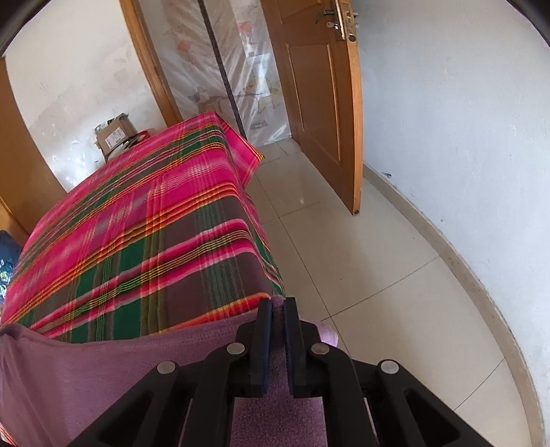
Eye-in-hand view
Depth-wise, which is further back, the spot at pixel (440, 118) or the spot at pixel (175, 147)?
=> The more distant is the spot at pixel (440, 118).
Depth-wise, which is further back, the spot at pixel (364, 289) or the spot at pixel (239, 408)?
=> The more distant is the spot at pixel (364, 289).
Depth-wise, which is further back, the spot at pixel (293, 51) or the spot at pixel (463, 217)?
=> The more distant is the spot at pixel (293, 51).
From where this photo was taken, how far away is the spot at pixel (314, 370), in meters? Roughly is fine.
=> Around 0.06 m.
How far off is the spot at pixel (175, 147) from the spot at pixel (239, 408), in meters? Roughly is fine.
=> 0.41 m
